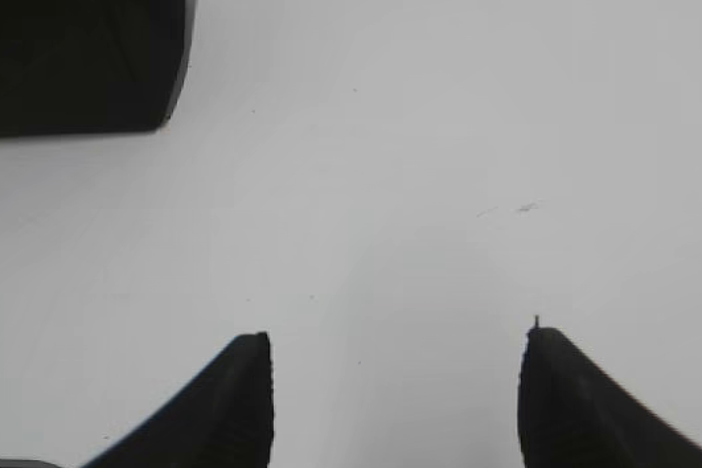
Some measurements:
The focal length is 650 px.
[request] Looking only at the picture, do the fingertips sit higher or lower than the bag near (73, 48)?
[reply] lower
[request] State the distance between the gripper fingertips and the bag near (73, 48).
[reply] 35.7 cm
